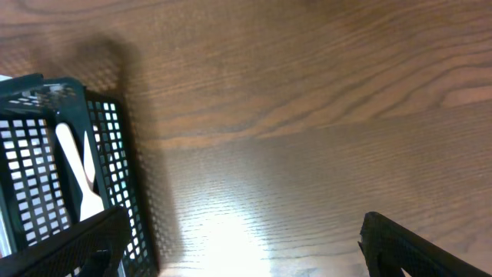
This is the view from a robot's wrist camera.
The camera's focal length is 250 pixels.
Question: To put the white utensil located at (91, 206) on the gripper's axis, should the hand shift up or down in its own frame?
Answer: down

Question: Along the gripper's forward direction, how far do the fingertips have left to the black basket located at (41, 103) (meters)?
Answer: roughly 0.219 meters

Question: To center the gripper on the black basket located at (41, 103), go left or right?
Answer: left

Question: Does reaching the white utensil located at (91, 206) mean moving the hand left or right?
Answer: left

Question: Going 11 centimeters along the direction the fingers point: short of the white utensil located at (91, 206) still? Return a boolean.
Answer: true

